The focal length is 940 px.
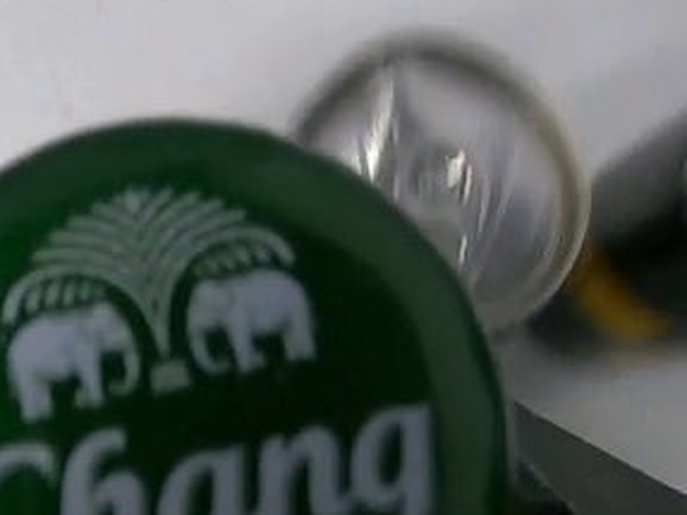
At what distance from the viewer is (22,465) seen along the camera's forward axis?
0.224ft

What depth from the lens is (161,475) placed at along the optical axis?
69 millimetres

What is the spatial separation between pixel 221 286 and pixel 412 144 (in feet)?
0.330

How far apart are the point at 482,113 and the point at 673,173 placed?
0.133 ft

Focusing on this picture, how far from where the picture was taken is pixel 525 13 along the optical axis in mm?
336

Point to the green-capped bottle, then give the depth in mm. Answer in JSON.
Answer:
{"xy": [175, 485], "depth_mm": 70}

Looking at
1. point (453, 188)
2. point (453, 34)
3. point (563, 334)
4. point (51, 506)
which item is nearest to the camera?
point (51, 506)

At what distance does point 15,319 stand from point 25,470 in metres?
0.011

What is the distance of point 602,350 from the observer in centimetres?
28.9

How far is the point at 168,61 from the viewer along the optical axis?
0.318 m

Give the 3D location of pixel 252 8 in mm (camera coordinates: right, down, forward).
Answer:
(-32, -87, 325)

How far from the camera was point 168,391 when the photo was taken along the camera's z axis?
0.071 meters

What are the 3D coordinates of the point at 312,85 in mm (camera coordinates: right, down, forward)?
(-11, -59, 322)

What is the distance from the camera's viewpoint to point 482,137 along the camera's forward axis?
0.566 ft

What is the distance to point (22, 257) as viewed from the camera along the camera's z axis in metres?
0.072

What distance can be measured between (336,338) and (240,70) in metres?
0.257

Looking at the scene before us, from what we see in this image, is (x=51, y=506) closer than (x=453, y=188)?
Yes

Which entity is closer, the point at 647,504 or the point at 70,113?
the point at 647,504
